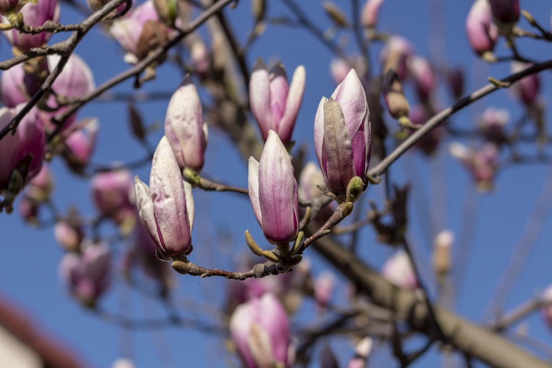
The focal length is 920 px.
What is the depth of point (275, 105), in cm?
58.7
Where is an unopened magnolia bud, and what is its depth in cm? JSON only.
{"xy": [442, 253], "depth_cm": 89.6}
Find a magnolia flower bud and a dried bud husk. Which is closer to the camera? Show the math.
Magnolia flower bud: at (343, 135), depth ~ 48.6 cm
Dried bud husk: at (151, 38), depth ~ 64.6 cm
Comparison: 48.6 < 64.6
Closer: magnolia flower bud
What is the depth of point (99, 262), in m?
1.033
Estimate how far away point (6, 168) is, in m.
0.581
